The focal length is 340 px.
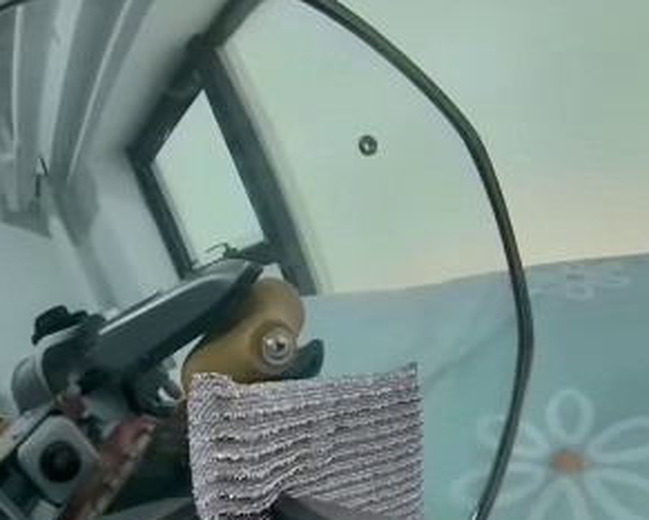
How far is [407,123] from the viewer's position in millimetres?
980

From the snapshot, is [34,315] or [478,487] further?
[34,315]

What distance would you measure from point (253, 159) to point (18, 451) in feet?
4.251

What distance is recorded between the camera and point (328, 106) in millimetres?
1114

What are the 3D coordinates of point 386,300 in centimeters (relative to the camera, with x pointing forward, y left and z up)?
(67.2, -12.4, -7.6)

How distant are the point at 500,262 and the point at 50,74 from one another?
1829mm

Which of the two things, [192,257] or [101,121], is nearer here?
[101,121]

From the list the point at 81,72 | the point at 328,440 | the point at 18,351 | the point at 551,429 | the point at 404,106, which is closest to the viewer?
the point at 328,440

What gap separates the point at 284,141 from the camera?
1278 mm

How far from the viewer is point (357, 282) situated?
50.00 inches

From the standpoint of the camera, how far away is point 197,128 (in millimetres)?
1500

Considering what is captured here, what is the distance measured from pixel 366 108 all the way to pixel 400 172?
220 mm

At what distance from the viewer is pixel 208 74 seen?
1.245 metres

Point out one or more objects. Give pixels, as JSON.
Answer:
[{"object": "silvery mesh scrub cloth", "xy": [317, 447]}]

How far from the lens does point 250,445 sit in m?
0.085

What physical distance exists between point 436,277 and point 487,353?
73.4cm

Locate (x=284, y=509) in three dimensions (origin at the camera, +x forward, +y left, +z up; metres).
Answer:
(0.080, 0.009, -0.071)

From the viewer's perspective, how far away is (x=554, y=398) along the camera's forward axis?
0.809 ft
